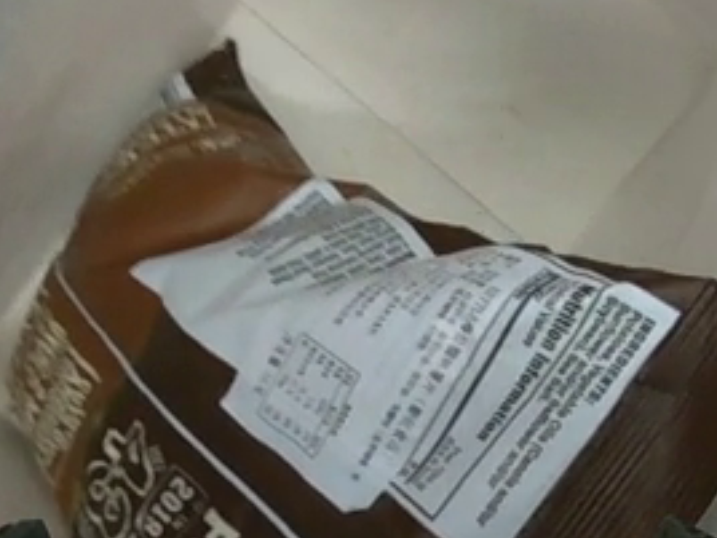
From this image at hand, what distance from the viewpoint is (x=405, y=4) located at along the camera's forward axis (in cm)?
41.0

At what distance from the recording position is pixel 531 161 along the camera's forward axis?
1.305 ft

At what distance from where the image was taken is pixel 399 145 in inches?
16.09

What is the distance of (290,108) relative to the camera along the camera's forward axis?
0.418 meters

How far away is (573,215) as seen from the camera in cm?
39.3

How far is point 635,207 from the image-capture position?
363 mm
